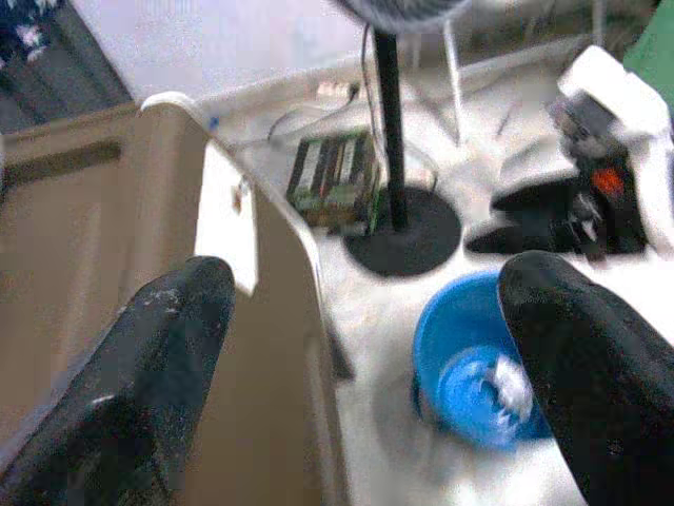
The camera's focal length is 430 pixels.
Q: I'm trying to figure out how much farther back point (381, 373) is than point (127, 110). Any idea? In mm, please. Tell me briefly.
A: 581 mm behind.
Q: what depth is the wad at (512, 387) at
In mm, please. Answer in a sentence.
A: It's 789 mm away.
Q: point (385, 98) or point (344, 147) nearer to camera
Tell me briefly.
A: point (385, 98)
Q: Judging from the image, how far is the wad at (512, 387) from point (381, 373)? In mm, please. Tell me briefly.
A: Approximately 246 mm.
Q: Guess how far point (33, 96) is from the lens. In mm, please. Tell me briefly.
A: Close to 852 mm.
